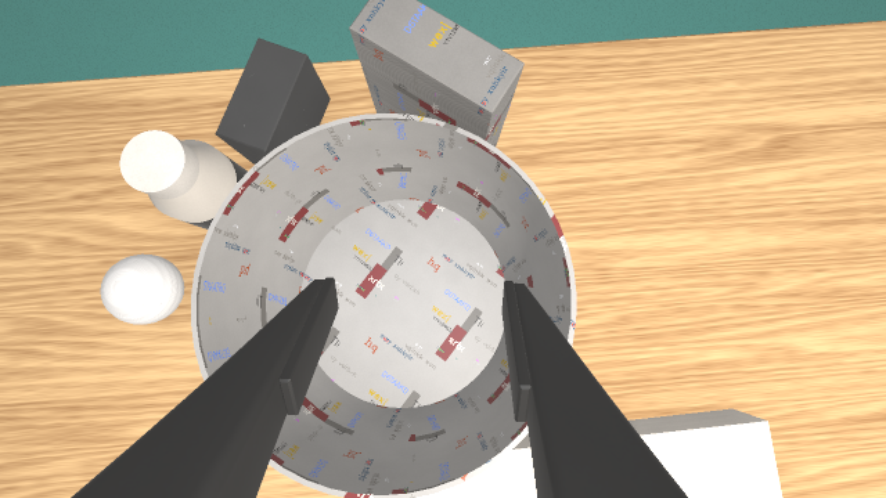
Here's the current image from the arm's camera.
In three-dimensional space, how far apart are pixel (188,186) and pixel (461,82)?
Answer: 6 inches
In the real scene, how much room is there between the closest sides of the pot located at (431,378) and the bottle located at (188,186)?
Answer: 1 inch
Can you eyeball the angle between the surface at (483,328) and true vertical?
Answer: 90 degrees
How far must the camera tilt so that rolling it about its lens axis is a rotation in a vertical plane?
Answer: 83 degrees
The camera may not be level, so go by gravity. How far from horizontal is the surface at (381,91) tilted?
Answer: 90 degrees
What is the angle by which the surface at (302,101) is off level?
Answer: 90 degrees
